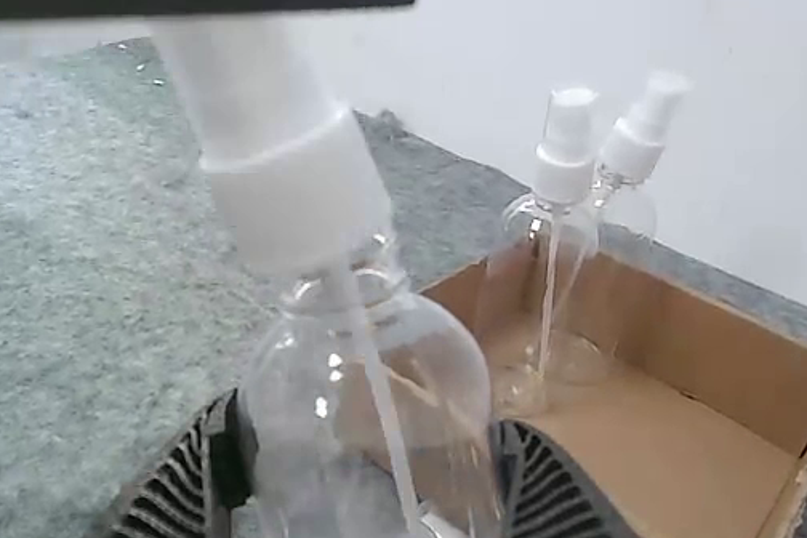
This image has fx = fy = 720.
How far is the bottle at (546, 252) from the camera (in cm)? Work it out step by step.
Real span ~ 3.7 cm
Edges: (498, 246), (587, 257)
Span in pixels = sqrt((587 - 498)**2 + (257 - 246)**2) = 90 px
Distance from the camera = focal length * real span / span in pixels = 720 * 3.7 / 90 = 29.6 cm
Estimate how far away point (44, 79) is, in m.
0.613
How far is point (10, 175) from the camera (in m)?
0.463
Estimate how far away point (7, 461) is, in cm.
27.5
